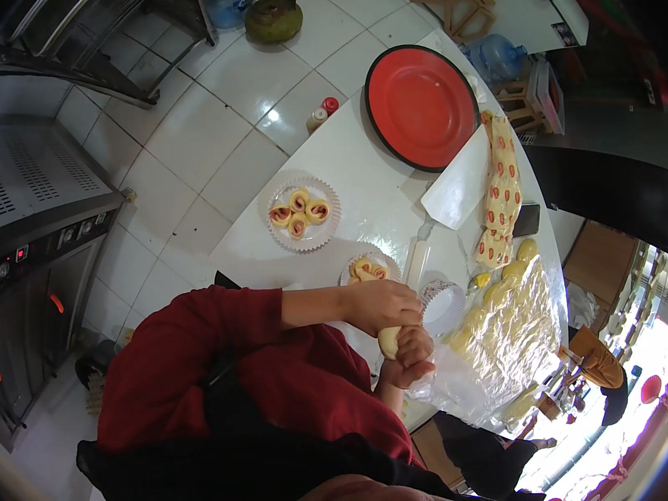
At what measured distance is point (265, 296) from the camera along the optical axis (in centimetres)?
32.5

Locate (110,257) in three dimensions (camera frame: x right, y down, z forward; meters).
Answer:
(-1.113, 0.024, 0.925)

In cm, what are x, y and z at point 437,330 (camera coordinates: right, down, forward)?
(21.6, 16.2, 48.6)

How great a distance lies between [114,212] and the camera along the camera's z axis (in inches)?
31.82

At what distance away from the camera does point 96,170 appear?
0.837 meters

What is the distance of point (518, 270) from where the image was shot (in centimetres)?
48.3

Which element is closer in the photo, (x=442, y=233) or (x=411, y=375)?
(x=411, y=375)

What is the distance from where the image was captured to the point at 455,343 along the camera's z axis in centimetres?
50.2

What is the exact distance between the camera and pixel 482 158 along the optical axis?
388mm

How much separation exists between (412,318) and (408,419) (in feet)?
4.111

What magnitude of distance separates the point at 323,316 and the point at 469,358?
42.9cm

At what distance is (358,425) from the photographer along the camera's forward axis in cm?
21.2

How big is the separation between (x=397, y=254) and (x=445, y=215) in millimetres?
107

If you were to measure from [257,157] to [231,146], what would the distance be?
13.5 cm

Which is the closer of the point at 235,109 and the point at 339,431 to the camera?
the point at 339,431

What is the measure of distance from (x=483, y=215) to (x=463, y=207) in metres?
0.063

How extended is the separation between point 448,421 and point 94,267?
2.118 metres

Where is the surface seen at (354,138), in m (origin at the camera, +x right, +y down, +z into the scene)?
(0.033, -0.167, 0.359)

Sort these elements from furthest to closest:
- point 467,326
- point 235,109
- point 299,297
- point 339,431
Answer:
point 235,109
point 467,326
point 299,297
point 339,431

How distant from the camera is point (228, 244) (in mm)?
364

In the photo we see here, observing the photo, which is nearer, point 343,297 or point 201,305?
point 201,305

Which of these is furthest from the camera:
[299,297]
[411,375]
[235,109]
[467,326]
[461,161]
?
[235,109]

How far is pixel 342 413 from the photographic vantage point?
0.690 ft
